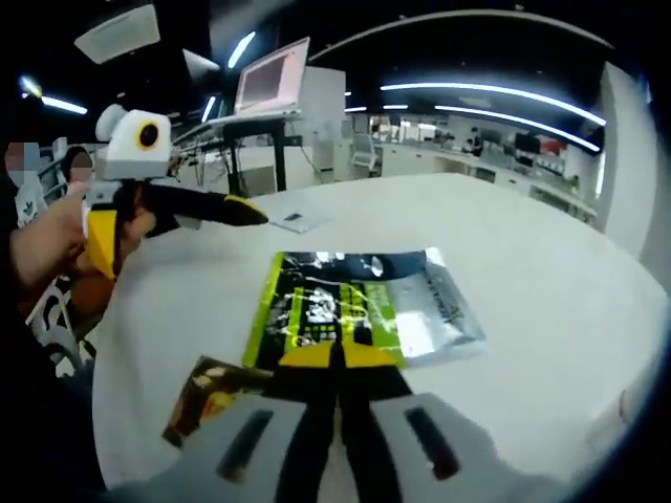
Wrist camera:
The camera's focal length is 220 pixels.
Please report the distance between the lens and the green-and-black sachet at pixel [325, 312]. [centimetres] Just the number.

15.7

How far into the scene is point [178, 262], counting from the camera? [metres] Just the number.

0.215

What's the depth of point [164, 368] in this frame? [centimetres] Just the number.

10.0

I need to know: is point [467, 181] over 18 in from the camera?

Yes.

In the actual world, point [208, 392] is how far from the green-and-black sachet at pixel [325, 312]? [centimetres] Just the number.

10.0

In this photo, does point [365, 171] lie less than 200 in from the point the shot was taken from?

Yes.

